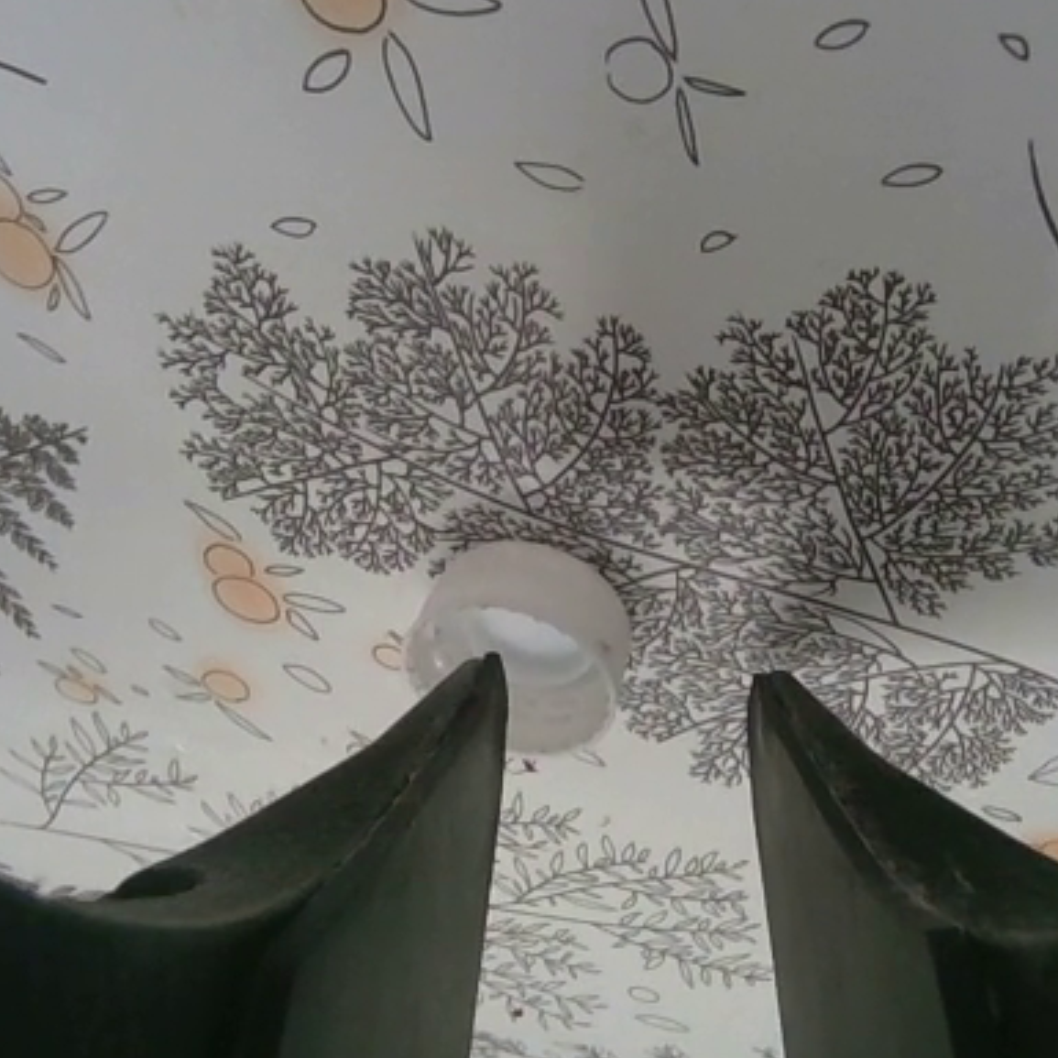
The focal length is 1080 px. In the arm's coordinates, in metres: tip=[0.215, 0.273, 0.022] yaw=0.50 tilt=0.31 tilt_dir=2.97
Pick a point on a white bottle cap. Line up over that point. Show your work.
White bottle cap: pixel (520, 649)
Where the gripper would land: (638, 650)
Gap right in the picture ≈ -0.019 m
Gap up in the picture ≈ -0.005 m
Picture right, in the arm's axes = (cos(yaw), sin(yaw)) = (cos(0.50), sin(0.50)) = (0.878, 0.479)
Picture up, in the arm's axes = (-sin(yaw), cos(yaw)) = (-0.479, 0.878)
Move = gap right × picture right + gap up × picture up = -0.019 × (0.878, 0.479) + (-0.005) × (-0.479, 0.878) = (-0.014, -0.013) m
Goal = tip + move = (0.215, 0.273) + (-0.014, -0.013) = (0.201, 0.260) m
Distance to move = √((-0.014)² + (-0.013)²) = 0.019 m
Lined up to begin with (within 0.02 m)? 0.019 < 0.02, so yes
